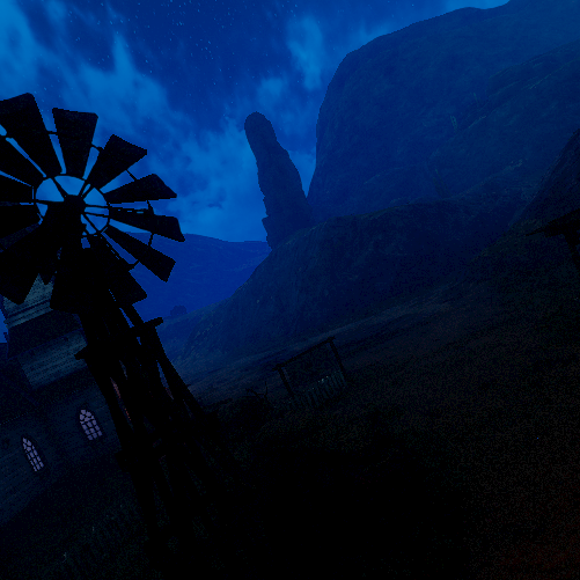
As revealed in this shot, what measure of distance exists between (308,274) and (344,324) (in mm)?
15686

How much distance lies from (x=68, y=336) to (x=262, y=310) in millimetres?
39855

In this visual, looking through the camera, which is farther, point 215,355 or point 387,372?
point 215,355

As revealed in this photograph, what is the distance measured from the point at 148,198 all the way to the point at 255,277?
67.0 meters

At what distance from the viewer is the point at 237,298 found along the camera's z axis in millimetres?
71153

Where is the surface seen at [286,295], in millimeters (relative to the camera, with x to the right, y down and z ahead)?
(-268, 1048, 57872)

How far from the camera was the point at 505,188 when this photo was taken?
4902 cm

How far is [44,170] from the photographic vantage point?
481cm

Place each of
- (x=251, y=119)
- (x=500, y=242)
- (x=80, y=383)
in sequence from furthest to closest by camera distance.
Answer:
(x=251, y=119)
(x=500, y=242)
(x=80, y=383)

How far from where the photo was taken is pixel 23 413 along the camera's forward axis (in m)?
18.9

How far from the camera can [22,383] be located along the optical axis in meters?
21.5

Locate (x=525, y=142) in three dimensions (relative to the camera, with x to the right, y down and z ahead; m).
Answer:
(35.83, -22.10, 56.33)

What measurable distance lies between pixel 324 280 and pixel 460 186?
35.6 meters

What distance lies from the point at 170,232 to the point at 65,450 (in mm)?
21161

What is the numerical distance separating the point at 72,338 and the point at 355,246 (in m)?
33.7

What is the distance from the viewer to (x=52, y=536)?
14046 millimetres

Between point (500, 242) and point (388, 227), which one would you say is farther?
point (388, 227)

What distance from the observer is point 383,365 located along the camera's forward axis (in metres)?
17.6

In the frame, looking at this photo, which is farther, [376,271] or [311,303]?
[311,303]

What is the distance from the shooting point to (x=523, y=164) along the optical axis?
53742 mm

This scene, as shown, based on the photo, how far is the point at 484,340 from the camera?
1469 centimetres

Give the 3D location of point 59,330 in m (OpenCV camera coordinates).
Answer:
(-12.67, 2.32, 21.13)

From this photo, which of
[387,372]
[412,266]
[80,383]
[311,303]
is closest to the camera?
[387,372]
